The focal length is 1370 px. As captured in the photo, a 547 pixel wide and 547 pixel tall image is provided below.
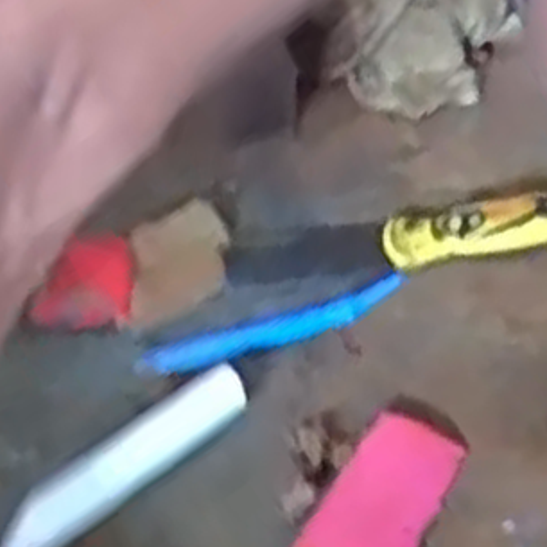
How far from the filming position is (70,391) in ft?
2.124

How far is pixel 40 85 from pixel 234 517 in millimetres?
280

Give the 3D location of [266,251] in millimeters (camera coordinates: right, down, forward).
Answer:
(-4, -11, 709)

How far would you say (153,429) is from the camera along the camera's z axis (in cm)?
61.0

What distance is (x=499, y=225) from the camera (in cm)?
69.6

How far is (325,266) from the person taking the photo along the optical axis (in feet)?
2.281

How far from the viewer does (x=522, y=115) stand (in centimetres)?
76.6

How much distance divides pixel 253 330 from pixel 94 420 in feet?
0.288

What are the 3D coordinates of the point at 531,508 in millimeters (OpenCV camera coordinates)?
(114, 104, 598)

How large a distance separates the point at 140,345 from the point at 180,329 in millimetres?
21

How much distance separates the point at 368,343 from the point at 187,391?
0.096 meters

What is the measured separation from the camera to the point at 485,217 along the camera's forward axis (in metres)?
0.697

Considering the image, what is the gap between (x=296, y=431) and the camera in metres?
0.628

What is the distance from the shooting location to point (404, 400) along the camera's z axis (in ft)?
2.092

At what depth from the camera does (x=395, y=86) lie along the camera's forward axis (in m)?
0.771

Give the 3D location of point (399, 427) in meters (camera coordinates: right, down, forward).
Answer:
(0.057, 0.070, 0.617)
